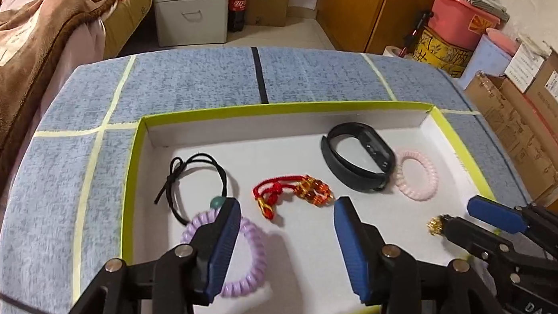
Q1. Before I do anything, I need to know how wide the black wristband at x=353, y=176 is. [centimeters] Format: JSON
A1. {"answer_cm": 6.5}

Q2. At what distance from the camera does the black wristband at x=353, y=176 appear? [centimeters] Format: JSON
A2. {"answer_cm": 17.4}

